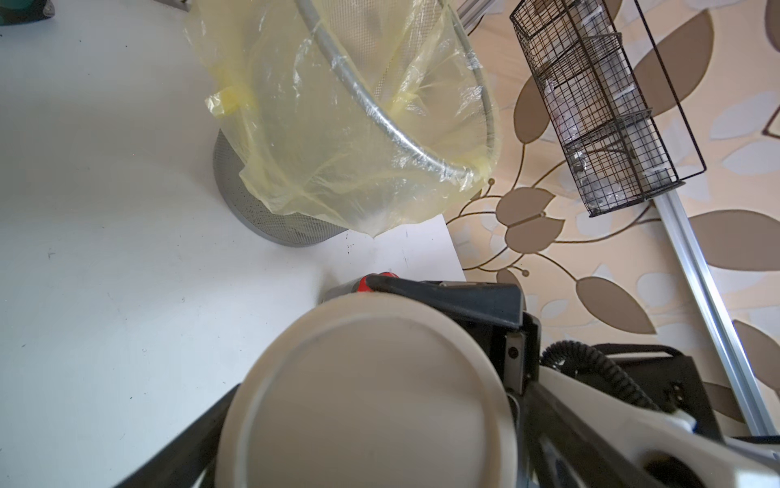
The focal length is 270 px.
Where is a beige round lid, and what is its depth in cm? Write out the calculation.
Position in the image: (391, 417)
Endpoints: (238, 390), (503, 390)
Apparent size = 503 - 238 = 265 px
True size ≈ 7.2 cm
Distance from the camera = focal length × true size / apparent size = 270 × 7.2 / 265 = 7.3 cm
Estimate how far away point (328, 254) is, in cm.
44.6
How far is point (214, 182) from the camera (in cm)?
35.8
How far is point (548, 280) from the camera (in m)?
0.648
